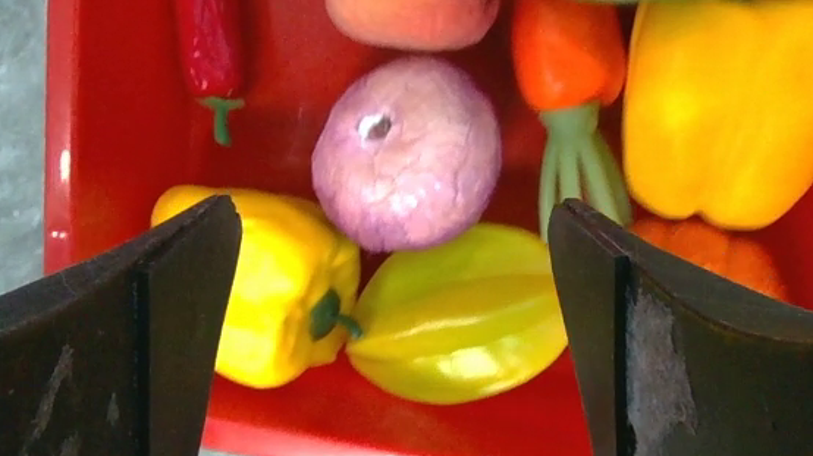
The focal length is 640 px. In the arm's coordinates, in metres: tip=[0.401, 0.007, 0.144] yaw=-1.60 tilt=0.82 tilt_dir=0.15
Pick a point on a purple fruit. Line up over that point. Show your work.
Purple fruit: pixel (407, 151)
Where the gripper would land: (443, 173)
Offset right in the picture ~ -0.012 m
Offset up in the picture ~ 0.008 m
Picture right, in the arm's axes = (cos(yaw), sin(yaw)) = (cos(-1.60), sin(-1.60)) = (-0.029, -1.000)
Picture up, in the arm's axes = (-sin(yaw), cos(yaw)) = (1.000, -0.029)
Move = offset right * picture right + offset up * picture up = -0.012 * (-0.029, -1.000) + 0.008 * (1.000, -0.029) = (0.008, 0.012) m
Goal = tip + move = (0.401, 0.007) + (0.008, 0.012) = (0.409, 0.019) m
Length of the move = sqrt(0.008**2 + 0.012**2) = 0.014 m
Lined up to begin with (within 0.02 m)? 0.014 < 0.02, so yes
